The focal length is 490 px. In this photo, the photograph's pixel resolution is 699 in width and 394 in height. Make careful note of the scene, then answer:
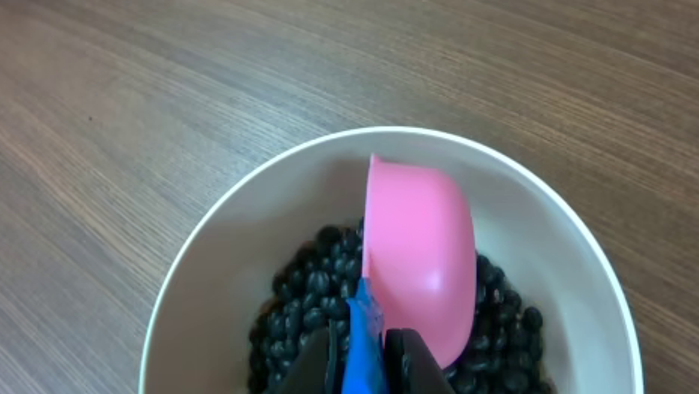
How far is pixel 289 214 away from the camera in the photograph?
22.4 centimetres

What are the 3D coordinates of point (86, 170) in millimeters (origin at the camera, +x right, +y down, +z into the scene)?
(-193, -20, 364)

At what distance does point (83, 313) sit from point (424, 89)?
262 millimetres

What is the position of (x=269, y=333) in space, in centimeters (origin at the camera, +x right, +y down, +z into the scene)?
(-3.5, 6.1, 22.2)

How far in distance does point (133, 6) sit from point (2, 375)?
299 millimetres

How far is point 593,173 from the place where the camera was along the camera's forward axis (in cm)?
26.8

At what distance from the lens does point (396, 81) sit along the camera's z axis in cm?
32.5

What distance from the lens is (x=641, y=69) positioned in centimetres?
28.3

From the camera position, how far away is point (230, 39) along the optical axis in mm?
379

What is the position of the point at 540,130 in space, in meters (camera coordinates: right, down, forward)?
(0.114, -0.040, 0.285)

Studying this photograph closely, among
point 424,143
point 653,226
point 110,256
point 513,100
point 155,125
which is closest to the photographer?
point 424,143

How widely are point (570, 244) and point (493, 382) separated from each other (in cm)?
6.6

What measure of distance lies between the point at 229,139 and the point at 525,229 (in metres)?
0.222

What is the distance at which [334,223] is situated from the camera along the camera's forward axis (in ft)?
0.783

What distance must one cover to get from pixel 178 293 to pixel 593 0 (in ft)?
1.003

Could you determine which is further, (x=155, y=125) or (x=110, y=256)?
(x=155, y=125)

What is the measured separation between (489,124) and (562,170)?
0.170 feet

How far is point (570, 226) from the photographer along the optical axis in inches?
6.40

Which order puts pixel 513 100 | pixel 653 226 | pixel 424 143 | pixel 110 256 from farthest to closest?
1. pixel 110 256
2. pixel 513 100
3. pixel 653 226
4. pixel 424 143

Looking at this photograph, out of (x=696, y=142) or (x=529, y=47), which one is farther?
(x=529, y=47)

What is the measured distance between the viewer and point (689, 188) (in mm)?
252

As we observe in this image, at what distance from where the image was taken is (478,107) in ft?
0.990
